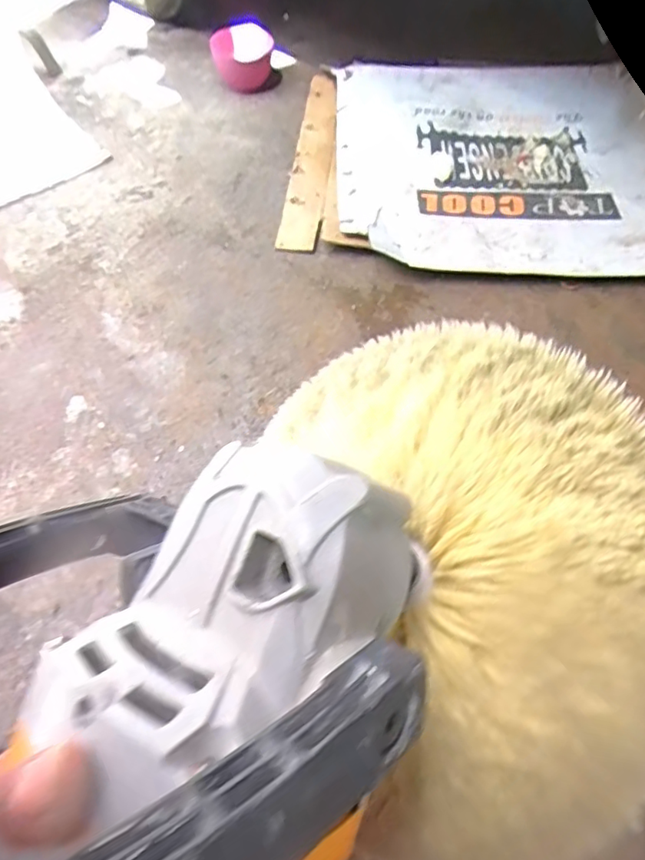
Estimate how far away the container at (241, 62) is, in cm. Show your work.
Endpoints: (245, 22), (245, 94)
True size ≈ 18.2 cm
Size in the image = 94 − 22 = 72 px
Focal length ≈ 560 px
Distance = focal length × true size ÷ size in the image = 560 × 18.2 ÷ 72 = 141.6 cm
